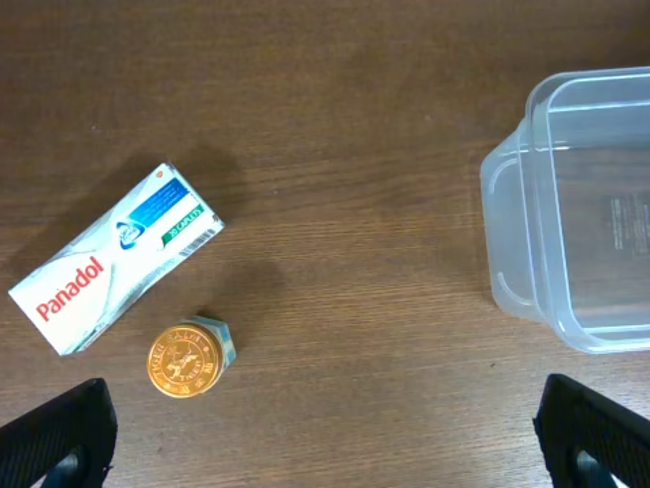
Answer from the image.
1. please estimate depth for the surface at (57, 76)
A rough figure will do.
12 in.
2. Estimate, in the real 3D scene, the distance from the surface at (393, 273) to the surface at (385, 79). A rough figure will do.
5 in.
3. Tell me how far into the scene the surface at (531, 404) sits, measured from the camera. A rough figure will do.
11 in.
4. Where along the depth axis is the surface at (266, 250), counting from the camera? A rough figure will do.
12 in.
